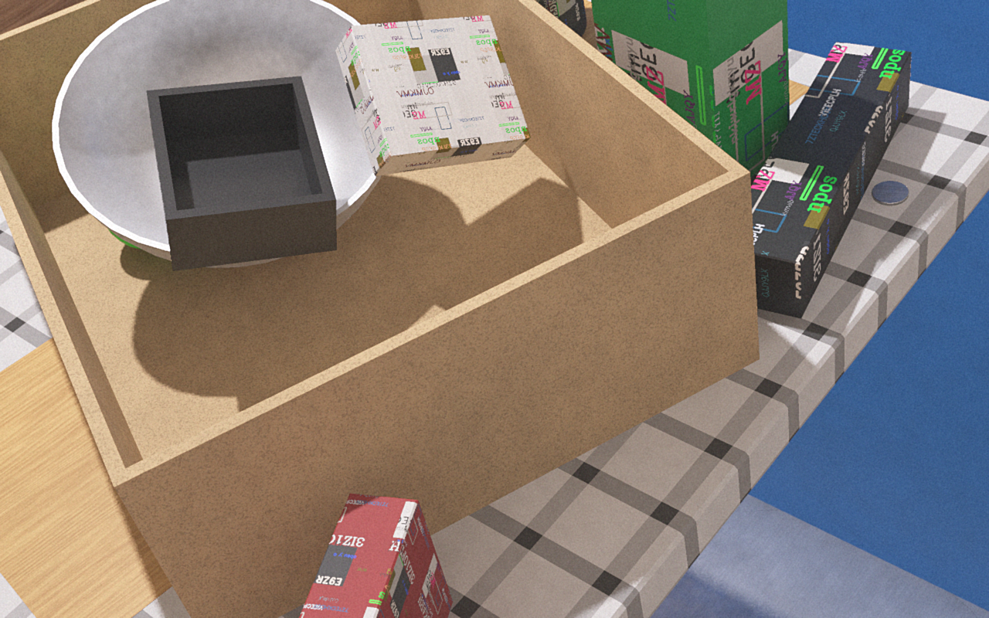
### i need the depth for the box located at (824, 170)
A. 27.5in B. 8.4in C. 15.2in D. 4.6in
A. 27.5in

### Could you figure out which of the tray located at (241, 166) and point (780, 475) is farther away?
A. point (780, 475) B. the tray located at (241, 166)
A. point (780, 475)

### Pick the nearer of the coin located at (890, 193) and point (73, 0).
A. the coin located at (890, 193) B. point (73, 0)
A. the coin located at (890, 193)

### Need depth of point (224, 437) from the camera.
A. 20.6in B. 95.0in C. 44.2in D. 9.6in
A. 20.6in

